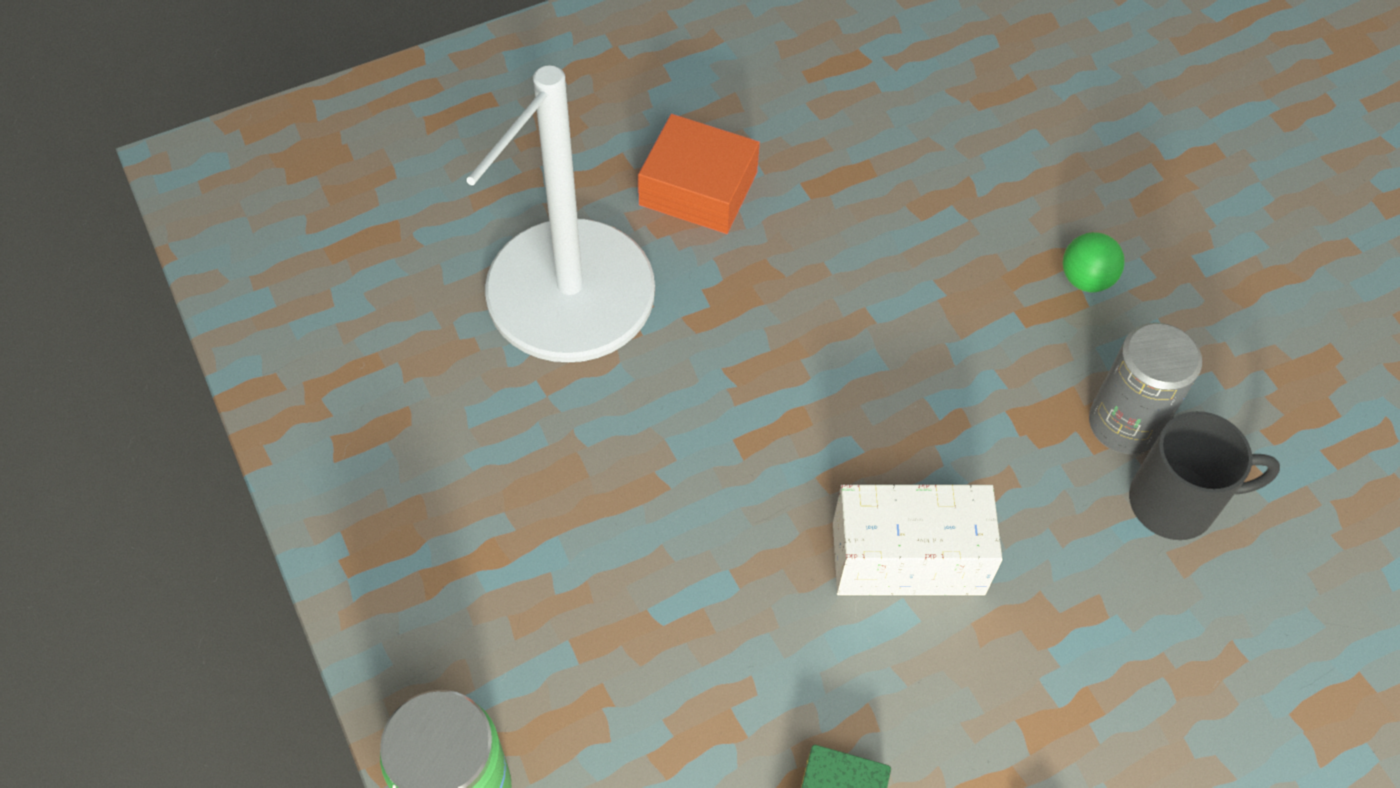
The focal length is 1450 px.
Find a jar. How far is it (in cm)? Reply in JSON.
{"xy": [442, 745], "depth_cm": 102.4}
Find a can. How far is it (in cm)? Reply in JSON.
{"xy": [1144, 387], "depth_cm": 120.3}
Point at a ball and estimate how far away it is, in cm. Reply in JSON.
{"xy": [1093, 262], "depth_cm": 134.3}
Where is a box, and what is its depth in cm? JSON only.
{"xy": [916, 539], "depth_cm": 116.9}
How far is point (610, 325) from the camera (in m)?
1.34
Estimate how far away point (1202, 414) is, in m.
1.21
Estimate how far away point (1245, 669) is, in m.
1.20
